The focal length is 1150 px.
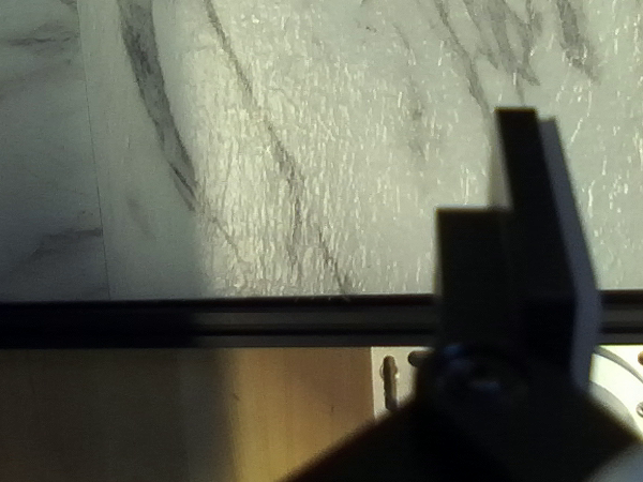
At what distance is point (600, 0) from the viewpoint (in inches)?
21.54

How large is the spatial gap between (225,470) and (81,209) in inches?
6.49

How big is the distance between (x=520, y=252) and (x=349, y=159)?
47.2 cm

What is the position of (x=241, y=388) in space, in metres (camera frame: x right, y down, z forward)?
(-0.042, 0.078, 0.641)

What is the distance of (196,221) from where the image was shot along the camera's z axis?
60.8 centimetres

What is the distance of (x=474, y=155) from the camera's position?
1.897 feet

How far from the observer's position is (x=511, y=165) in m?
0.130

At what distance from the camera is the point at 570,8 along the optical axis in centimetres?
55.0

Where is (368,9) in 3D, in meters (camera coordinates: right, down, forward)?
(0.023, -0.113, 0.563)

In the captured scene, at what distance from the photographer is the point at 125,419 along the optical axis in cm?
65.5

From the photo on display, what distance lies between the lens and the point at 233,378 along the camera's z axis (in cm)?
64.0

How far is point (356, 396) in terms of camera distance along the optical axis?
633 mm

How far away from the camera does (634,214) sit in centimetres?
57.6

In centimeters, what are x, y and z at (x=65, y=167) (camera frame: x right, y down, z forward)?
(-13.0, -3.8, 60.8)
